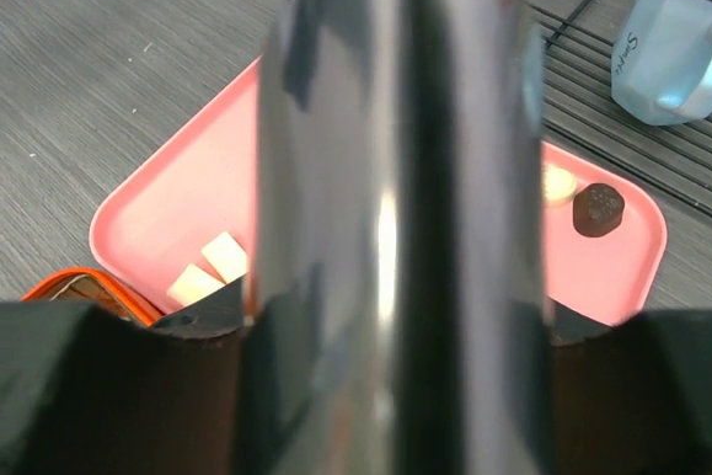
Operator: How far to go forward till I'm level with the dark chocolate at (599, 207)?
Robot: It's 0.093 metres.
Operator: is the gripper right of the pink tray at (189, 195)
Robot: Yes.
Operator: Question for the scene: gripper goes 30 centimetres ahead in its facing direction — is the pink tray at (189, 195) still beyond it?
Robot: No.
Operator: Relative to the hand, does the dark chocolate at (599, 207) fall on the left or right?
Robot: Confirmed: right.
